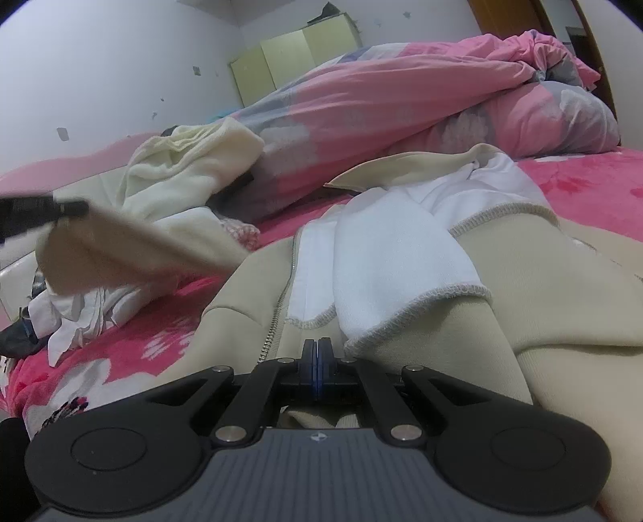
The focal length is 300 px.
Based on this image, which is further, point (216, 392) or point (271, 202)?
point (271, 202)

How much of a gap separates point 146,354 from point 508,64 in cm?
82.0

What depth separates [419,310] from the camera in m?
0.102

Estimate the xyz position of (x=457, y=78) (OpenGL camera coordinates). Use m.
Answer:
(0.274, 0.389, -0.452)

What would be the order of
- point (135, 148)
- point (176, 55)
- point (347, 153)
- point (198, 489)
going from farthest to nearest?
point (176, 55), point (135, 148), point (347, 153), point (198, 489)

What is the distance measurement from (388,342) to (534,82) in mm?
782

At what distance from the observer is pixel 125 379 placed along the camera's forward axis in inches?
7.57

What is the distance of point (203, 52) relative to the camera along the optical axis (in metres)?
1.656

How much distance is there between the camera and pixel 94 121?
980 millimetres

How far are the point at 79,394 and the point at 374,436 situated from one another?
26.7 centimetres

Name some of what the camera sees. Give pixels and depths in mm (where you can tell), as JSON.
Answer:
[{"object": "pink bed blanket", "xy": [141, 341], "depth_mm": 252}, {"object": "beige zip jacket", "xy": [563, 281]}, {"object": "sleeve", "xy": [121, 249]}, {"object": "cream garment", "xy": [181, 177], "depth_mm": 460}]

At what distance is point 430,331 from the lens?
10.1 centimetres

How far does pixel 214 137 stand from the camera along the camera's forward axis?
475 millimetres

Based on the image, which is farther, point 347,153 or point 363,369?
point 347,153

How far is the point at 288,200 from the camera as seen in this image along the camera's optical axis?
2.057 feet

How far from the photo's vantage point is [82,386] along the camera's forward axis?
0.195 metres

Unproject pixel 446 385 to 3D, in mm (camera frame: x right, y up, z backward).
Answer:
(36, -31, -75)

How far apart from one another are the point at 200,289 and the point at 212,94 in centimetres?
201.2
